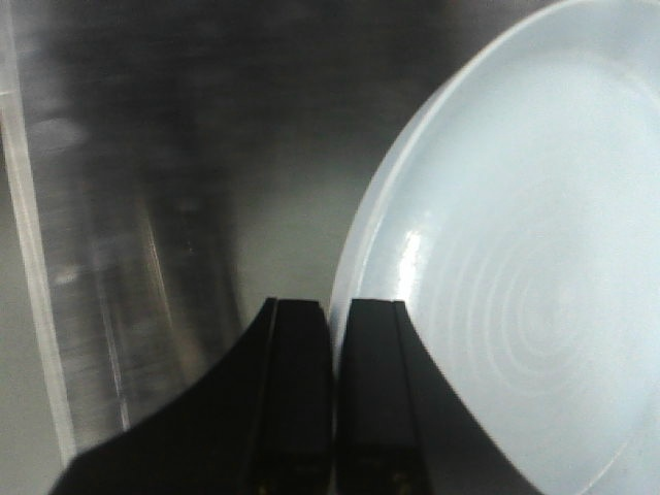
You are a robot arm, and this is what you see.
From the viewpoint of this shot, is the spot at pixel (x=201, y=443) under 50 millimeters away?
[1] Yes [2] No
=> 2
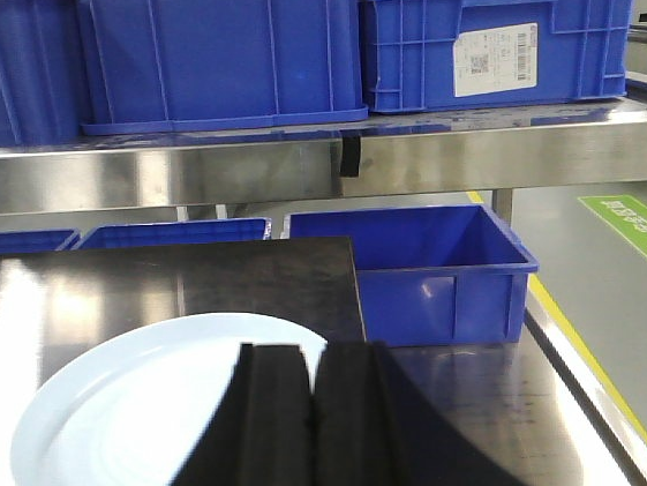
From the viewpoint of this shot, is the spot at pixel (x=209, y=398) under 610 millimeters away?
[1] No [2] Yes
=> 2
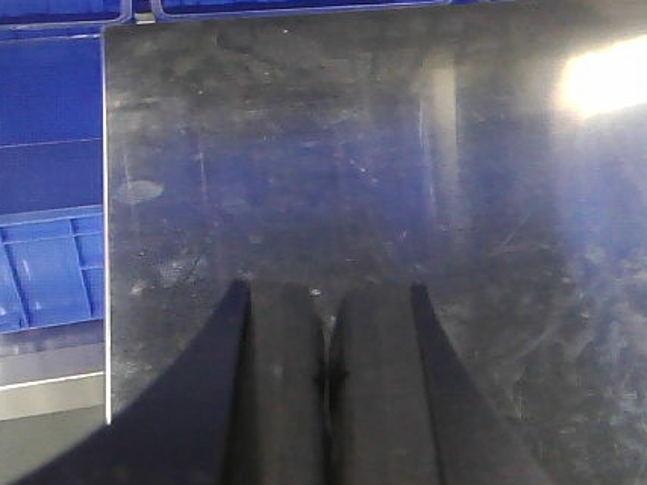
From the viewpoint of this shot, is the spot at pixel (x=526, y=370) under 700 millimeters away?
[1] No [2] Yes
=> 2
